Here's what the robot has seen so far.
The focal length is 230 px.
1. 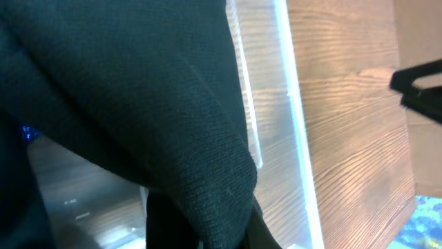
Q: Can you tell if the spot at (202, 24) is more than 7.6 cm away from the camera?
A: Yes
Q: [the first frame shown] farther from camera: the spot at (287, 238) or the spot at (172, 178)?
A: The spot at (287, 238)
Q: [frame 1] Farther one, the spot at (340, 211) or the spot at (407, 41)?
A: The spot at (407, 41)
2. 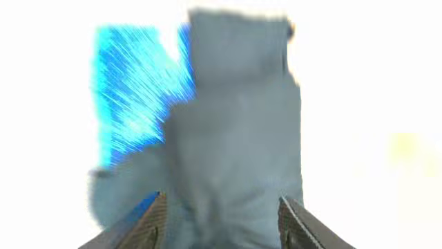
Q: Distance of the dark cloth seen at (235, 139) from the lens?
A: ~31.2 cm
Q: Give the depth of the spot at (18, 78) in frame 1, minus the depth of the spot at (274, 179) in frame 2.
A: -23.2 cm
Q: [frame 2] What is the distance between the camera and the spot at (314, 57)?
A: ~36.0 cm
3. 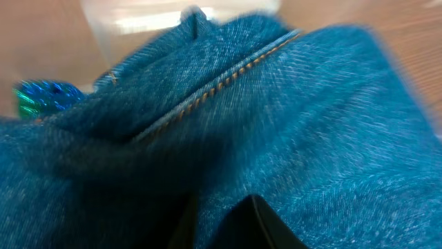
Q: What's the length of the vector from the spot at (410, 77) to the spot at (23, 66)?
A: ~38.1 cm
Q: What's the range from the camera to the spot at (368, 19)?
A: ~25.4 cm
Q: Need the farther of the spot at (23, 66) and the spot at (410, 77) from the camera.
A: The spot at (410, 77)
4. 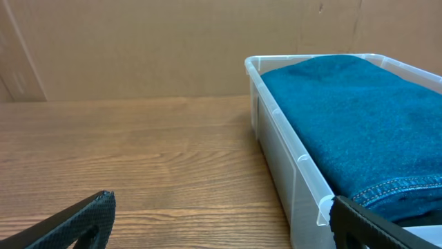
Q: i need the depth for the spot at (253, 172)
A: ~35.6 cm
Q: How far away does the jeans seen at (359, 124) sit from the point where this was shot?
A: ~24.9 cm
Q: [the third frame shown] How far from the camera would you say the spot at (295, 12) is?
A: ~23.4 cm
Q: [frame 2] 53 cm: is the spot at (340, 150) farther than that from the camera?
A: No
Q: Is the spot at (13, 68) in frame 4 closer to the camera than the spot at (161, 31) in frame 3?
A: No
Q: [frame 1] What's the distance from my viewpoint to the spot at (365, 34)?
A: ~52.0 cm
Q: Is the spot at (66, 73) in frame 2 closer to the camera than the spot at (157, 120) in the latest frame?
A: Yes
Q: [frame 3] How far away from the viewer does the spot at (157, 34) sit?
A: ~20.0 cm
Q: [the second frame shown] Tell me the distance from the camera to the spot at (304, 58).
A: ~35.7 cm
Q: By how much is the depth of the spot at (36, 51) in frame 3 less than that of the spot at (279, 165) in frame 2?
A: 14.2 cm
